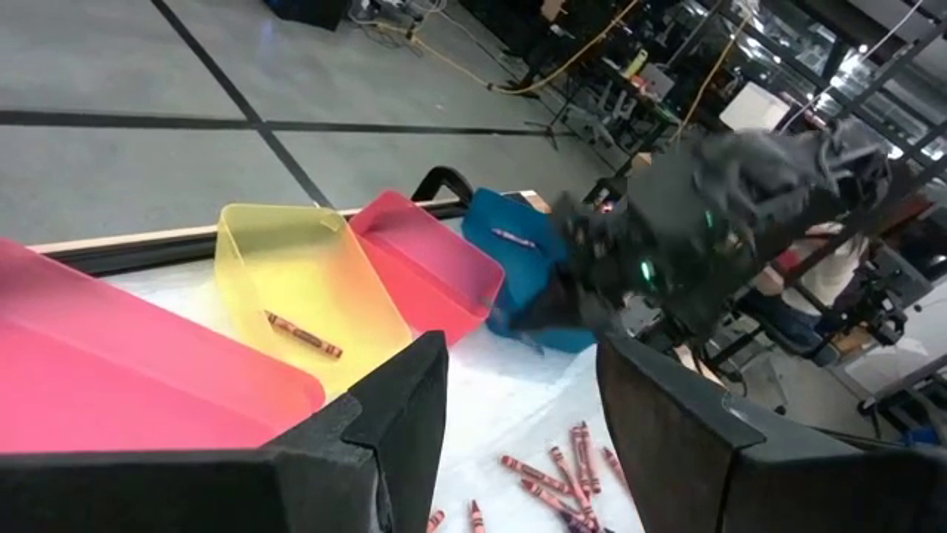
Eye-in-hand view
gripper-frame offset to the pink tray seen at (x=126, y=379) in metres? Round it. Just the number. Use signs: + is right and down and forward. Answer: (-0.28, 0.14, 0.21)
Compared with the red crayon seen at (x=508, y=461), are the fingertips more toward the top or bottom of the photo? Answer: top
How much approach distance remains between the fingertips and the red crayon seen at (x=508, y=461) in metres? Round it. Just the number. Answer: 0.31
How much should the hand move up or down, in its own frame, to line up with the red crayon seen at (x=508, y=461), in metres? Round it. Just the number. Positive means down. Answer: 0.31
